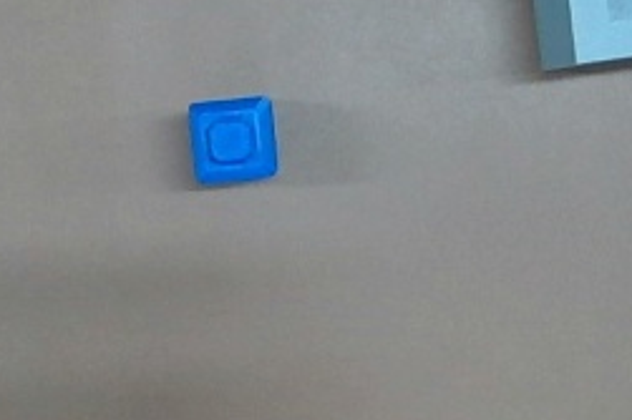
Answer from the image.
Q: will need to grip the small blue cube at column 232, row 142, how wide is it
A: 47 mm.
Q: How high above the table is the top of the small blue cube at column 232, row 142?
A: 73 mm.
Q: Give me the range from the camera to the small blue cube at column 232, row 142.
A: 543 mm.
